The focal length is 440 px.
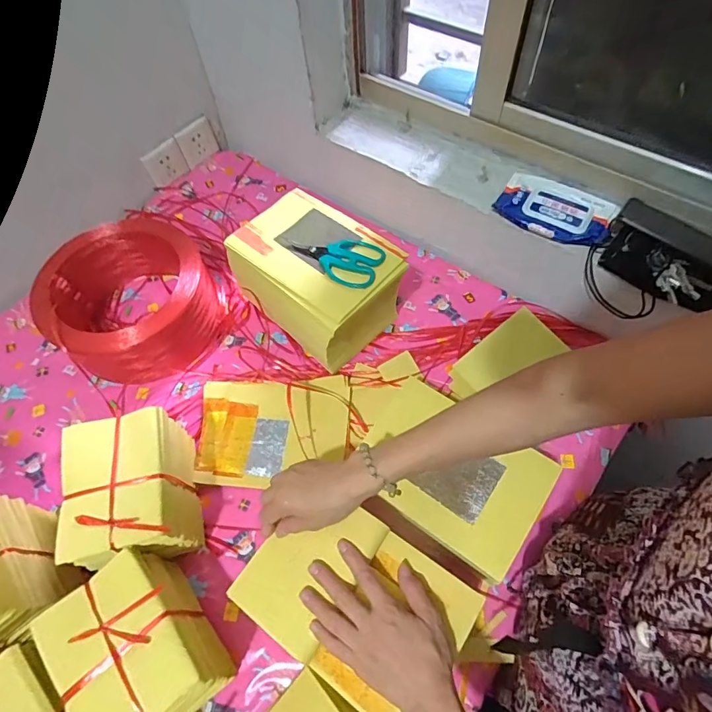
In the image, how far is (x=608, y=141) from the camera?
2.012 ft

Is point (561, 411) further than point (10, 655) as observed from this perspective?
No

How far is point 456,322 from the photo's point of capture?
0.76 meters

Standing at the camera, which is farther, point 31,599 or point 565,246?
point 565,246

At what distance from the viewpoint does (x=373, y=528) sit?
0.50m

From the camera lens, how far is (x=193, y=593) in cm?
57.7

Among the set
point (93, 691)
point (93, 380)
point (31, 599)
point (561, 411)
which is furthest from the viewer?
point (93, 380)

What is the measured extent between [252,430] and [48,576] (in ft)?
0.98

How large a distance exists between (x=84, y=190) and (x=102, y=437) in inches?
29.91

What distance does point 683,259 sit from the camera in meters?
0.58

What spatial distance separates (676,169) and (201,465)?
77.1 centimetres

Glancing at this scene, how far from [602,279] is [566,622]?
46.2cm

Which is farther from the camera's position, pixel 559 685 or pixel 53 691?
pixel 53 691

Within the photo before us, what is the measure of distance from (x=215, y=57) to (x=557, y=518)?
1028 millimetres

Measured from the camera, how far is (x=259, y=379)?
28.55 inches

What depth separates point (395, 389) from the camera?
0.70m

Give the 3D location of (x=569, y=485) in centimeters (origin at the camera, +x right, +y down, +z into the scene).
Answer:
(30.1, 18.3, 62.5)

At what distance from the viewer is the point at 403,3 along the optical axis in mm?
867

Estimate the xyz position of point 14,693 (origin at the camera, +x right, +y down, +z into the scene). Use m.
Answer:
(-0.337, 0.333, 0.438)

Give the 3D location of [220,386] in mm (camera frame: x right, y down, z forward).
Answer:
(-217, 48, 713)

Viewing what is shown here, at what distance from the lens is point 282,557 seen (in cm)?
49.2

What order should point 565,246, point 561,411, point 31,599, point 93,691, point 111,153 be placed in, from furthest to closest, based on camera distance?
point 111,153 → point 565,246 → point 31,599 → point 93,691 → point 561,411

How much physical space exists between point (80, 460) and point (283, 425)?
268 mm
